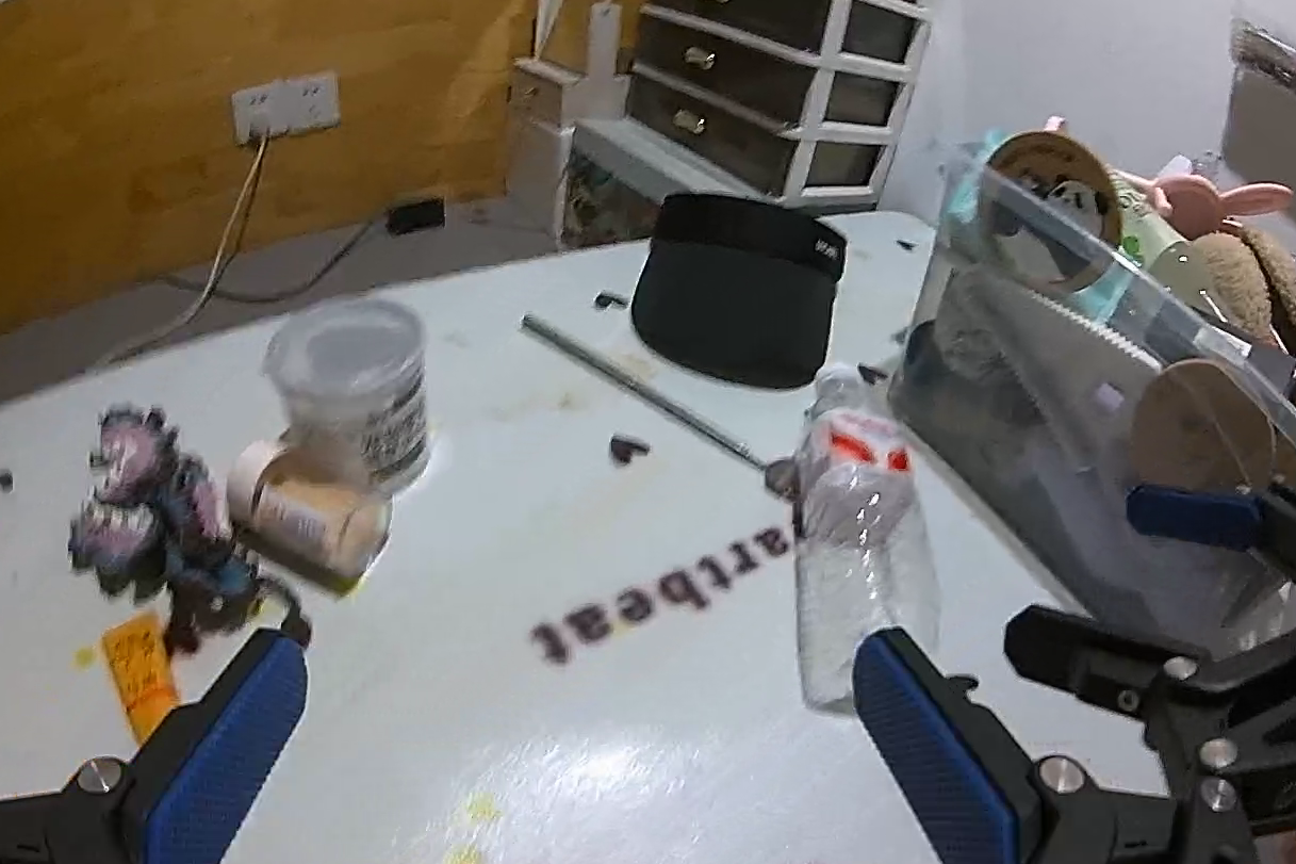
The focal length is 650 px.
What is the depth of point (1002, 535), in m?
0.381
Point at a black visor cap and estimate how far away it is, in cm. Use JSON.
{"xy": [735, 302], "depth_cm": 46.9}
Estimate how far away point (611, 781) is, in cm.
26.4
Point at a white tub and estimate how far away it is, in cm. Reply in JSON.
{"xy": [357, 385], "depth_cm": 31.1}
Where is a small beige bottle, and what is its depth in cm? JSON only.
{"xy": [309, 512], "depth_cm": 30.2}
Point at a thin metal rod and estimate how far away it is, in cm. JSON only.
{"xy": [640, 387], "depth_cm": 45.1}
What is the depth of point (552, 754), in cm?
27.1
